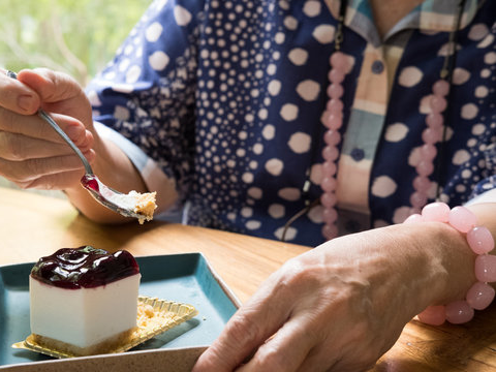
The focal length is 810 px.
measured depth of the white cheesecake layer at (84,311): 46.1 centimeters
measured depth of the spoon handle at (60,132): 54.3 centimeters
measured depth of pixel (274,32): 74.0 centimeters
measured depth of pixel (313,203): 74.0 centimeters
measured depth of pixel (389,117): 70.8 centimeters
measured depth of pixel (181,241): 64.0 centimeters
